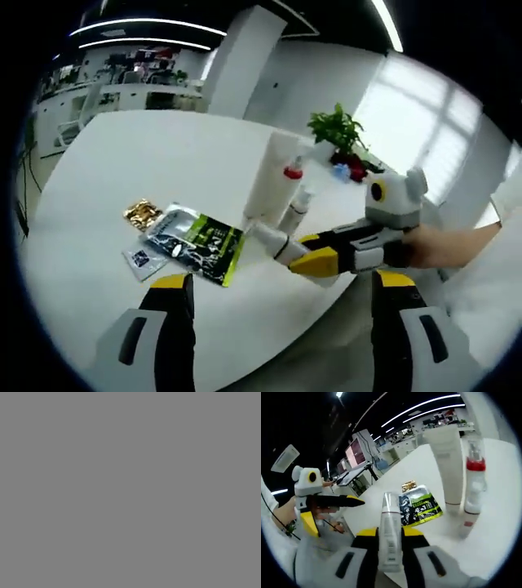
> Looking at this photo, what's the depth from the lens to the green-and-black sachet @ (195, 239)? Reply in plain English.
Estimated at 25.4 cm.
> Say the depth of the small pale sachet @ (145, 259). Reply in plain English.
18.3 cm or so.
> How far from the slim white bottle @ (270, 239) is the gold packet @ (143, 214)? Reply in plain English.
The distance is about 24.0 cm.
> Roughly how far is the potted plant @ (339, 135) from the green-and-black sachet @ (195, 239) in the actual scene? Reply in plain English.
Close to 92.4 cm.
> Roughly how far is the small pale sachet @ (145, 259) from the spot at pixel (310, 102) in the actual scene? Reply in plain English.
Approximately 289.9 cm.
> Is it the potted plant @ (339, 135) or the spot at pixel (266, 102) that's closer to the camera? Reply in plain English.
The potted plant @ (339, 135) is nearer the lens.
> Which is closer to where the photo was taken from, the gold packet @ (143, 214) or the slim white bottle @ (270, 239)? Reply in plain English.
Closer: the slim white bottle
